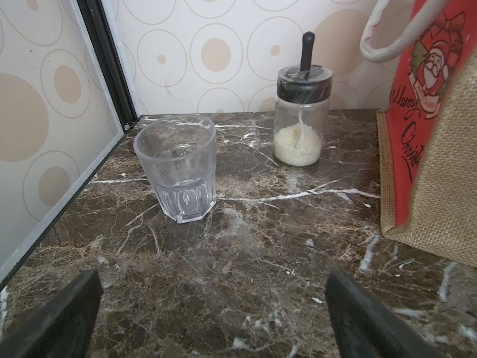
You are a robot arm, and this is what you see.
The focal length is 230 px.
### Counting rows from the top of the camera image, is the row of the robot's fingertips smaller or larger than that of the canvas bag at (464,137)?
The row number is larger for the robot's fingertips.

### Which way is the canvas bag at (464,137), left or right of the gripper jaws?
right

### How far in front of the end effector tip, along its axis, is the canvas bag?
7.9 centimeters in the pointing direction.

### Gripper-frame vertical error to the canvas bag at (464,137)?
Move the gripper 2.6 centimeters up.

